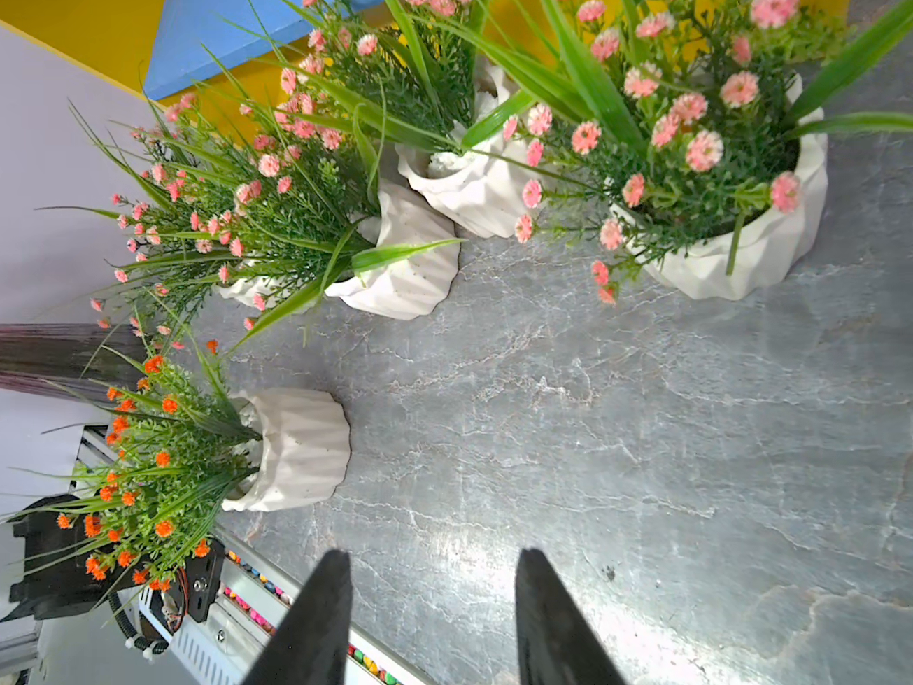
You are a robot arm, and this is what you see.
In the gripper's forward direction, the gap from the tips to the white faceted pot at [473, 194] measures 22.6 centimeters.
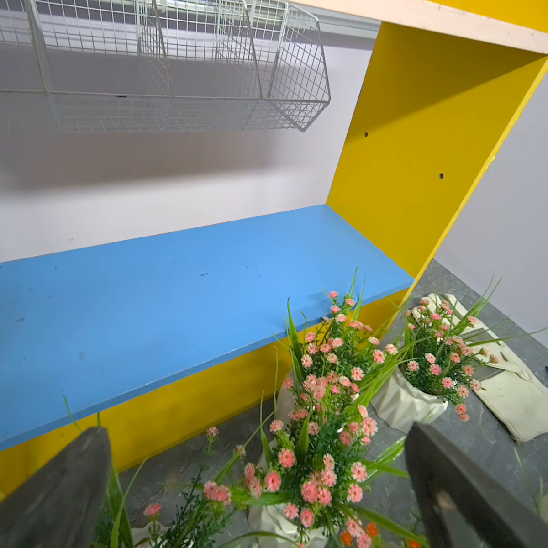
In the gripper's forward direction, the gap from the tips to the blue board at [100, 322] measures 18.8 centimeters.
